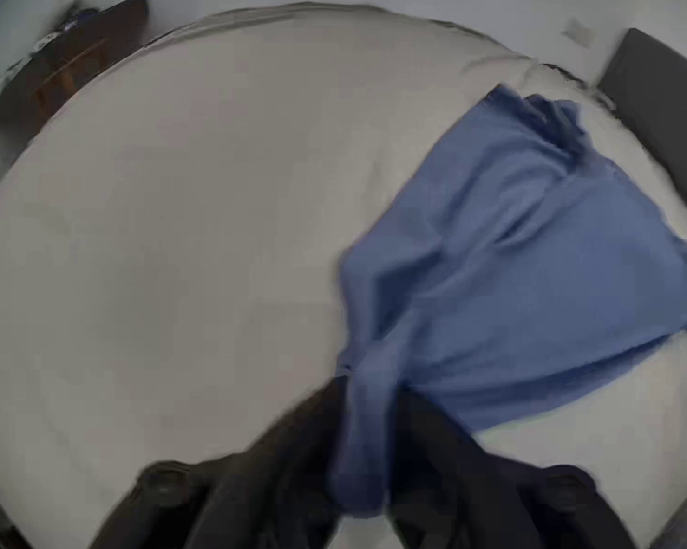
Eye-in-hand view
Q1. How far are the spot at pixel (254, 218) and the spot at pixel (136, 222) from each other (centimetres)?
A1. ~11.3 cm.

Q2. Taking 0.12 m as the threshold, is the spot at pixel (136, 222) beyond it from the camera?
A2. Yes.

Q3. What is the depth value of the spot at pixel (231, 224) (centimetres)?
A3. ~17.2 cm.

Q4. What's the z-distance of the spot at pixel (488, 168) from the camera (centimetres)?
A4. ~19.9 cm.

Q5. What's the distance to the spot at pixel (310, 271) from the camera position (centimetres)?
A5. ~15.5 cm.

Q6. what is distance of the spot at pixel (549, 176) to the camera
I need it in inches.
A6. ~8.0 in.

